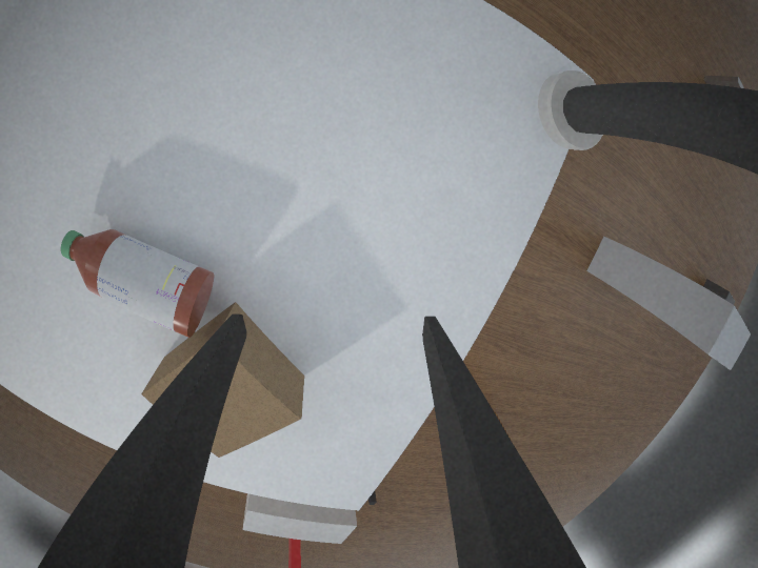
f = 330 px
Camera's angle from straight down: 25°
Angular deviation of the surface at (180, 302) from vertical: 65°
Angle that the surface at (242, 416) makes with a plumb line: 90°
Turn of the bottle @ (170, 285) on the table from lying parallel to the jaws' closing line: 25°
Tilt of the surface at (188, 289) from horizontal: 48°
